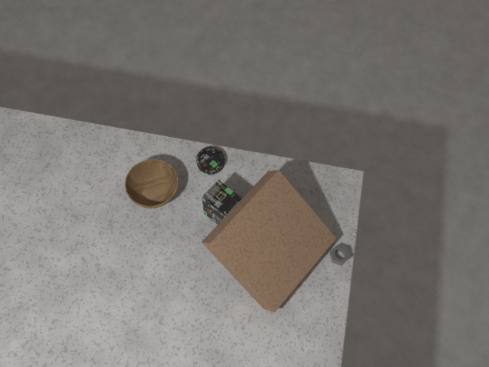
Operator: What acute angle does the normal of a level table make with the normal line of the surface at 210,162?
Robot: 0 degrees.
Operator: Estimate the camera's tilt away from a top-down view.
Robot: 25 degrees.
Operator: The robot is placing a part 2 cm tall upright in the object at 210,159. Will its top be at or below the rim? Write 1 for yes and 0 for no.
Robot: 0
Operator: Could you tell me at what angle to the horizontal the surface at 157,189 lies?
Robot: 0 degrees.
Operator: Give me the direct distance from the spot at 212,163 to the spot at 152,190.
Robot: 13 cm.
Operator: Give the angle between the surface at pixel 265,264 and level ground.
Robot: 32 degrees.
